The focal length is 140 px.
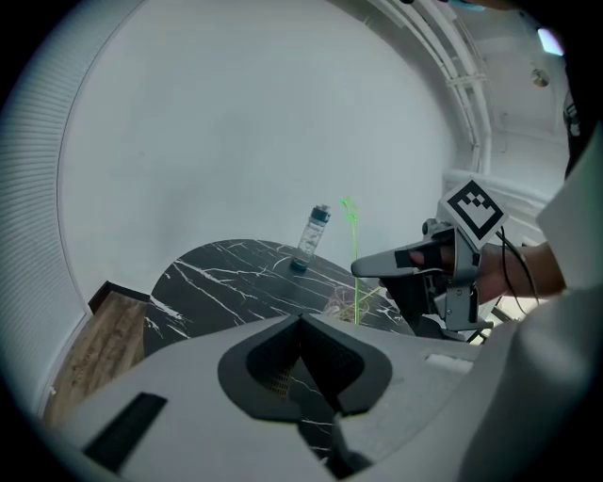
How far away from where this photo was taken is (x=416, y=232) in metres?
1.36

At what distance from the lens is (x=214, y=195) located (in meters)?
0.60

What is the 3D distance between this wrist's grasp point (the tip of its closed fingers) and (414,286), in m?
0.14

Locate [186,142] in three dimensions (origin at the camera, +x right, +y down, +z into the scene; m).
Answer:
(-0.501, -0.437, 0.451)

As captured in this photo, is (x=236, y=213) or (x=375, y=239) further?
(x=375, y=239)

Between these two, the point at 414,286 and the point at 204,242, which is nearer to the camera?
the point at 414,286

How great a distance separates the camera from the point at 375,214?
3.400 feet

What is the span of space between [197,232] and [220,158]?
38.2 cm

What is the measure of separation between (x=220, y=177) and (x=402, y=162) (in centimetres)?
131.8

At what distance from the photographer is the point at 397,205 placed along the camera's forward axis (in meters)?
1.09

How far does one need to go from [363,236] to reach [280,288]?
2.957 feet

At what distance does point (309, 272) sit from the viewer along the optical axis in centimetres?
55.9

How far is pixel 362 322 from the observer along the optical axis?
369 mm

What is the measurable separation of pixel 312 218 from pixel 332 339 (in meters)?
0.46

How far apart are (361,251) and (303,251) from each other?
2.581ft

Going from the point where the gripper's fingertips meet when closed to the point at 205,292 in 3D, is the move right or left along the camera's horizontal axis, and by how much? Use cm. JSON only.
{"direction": "left", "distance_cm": 21.0}

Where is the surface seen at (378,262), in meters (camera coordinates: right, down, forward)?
(0.094, 0.025, 0.157)

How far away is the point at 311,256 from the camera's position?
55.3 cm

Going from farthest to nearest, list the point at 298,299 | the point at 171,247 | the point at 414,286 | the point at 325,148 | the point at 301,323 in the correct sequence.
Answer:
the point at 325,148 → the point at 171,247 → the point at 298,299 → the point at 414,286 → the point at 301,323

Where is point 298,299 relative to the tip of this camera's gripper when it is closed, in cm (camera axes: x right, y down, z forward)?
(-1.3, 10.7, 26.4)

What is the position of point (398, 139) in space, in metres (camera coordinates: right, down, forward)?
(0.765, -0.796, 0.840)

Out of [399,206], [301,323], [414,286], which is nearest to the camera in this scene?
[301,323]

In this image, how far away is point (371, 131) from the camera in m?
0.76

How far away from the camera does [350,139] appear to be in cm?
74.0

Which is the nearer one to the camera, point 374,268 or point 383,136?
point 374,268

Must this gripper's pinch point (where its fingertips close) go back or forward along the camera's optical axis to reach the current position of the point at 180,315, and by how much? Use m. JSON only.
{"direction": "forward", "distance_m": 0.078}

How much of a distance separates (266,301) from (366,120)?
1.14 meters
